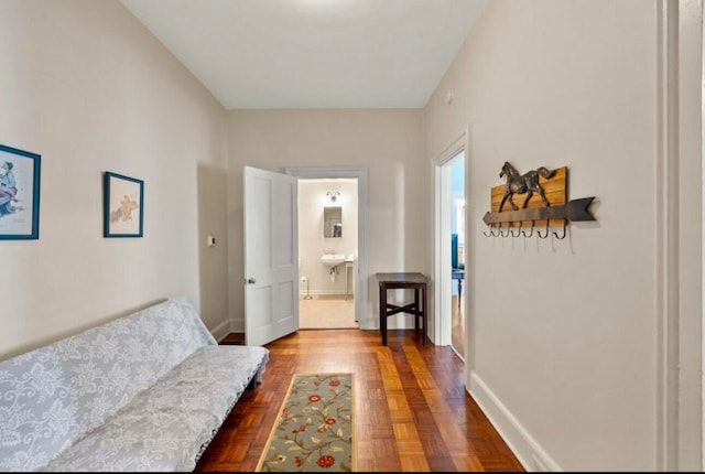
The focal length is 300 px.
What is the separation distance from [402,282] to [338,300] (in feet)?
8.42

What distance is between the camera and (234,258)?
389 cm

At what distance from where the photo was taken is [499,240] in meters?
1.94

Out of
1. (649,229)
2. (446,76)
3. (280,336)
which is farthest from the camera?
(280,336)

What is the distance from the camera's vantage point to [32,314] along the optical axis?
1451mm

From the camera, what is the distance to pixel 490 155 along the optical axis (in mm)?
2047

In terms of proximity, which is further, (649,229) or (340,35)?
(340,35)

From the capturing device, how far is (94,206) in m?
1.81

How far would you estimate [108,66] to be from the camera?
1938mm

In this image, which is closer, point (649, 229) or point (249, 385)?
point (649, 229)

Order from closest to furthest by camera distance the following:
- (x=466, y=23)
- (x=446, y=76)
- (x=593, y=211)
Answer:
(x=593, y=211)
(x=466, y=23)
(x=446, y=76)

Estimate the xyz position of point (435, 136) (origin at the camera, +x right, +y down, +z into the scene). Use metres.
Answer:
(0.93, -1.12, 3.38)

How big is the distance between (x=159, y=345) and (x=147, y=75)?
2014mm

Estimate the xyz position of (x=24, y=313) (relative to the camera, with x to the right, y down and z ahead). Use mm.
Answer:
(-1532, 358, 1419)

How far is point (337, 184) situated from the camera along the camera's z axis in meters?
6.12

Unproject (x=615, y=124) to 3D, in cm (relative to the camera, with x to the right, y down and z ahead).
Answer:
(94, -40, 108)

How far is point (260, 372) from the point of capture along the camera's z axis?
255 centimetres

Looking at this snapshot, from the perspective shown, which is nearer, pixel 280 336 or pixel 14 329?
pixel 14 329

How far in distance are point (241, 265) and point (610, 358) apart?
3.68m

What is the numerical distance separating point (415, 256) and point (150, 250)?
113 inches

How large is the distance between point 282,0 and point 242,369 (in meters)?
2.53

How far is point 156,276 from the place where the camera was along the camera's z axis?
2.43m

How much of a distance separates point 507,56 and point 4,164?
260 centimetres
